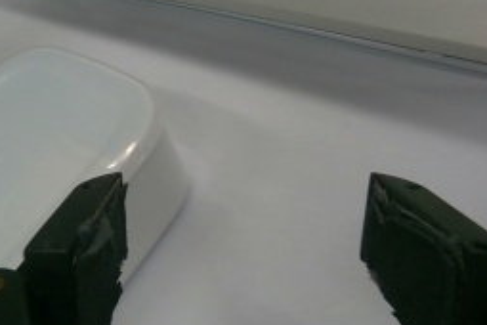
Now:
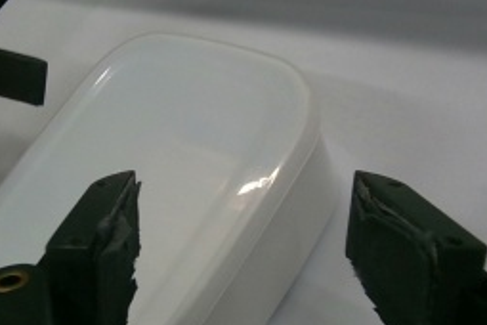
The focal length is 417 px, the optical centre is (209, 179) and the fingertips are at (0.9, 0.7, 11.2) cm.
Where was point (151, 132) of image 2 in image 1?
[33, 129]
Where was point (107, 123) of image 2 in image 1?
out of view
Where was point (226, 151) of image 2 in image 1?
[89, 147]
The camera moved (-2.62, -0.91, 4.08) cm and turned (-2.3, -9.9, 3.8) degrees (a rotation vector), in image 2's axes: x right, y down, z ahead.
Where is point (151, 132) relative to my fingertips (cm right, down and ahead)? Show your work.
Same point in image 1: (33, 129)
Lens distortion: small
Without the rotation = (33, 129) rotated by (2.3, 9.9, -3.8) degrees = (109, 124)
Parallax in x = 109 - 151 = -42 px
Pixels from centre = 109 - 209 = -100 px
Depth = (focal length × move right - pixels from centre × move ahead) / parallax = (417 × (-2.62) - (-100) × 4.08) / (-42) = (-1092.54 - (-408)) / (-42) = -684.54 / (-42) = 16.3 cm
Right of the camera = (x - centre x) × depth / focal length = (151 - 209) × 16.3 / 417 = -2.3 cm
Down from the camera = (y - centre y) × depth / focal length = (132 - 179) × 16.3 / 417 = -1.8 cm
Offset = (right, down, depth) - fingertips = (-2.3, -1.8, 16.3) - (0.9, 0.7, 11.2) = (-3.2, -2.5, 5.1) cm
If I closed now, would that point be between the fingertips? no
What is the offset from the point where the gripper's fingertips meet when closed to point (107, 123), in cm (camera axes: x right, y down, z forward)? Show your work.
Same point in image 1: out of view, so can't triangulate
Depth ≈ 16.9 cm
Right of the camera = (x - centre x) × depth / focal length = (107 - 209) × 16.9 / 417 = -4.1 cm
Down from the camera = (y - centre y) × depth / focal length = (123 - 179) × 16.9 / 417 = -2.3 cm
Offset = (right, down, depth) - fingertips = (-4.1, -2.3, 16.9) - (0.9, 0.7, 11.2) = (-5.0, -3.0, 5.7) cm
If I closed now, would that point be between the fingertips? no
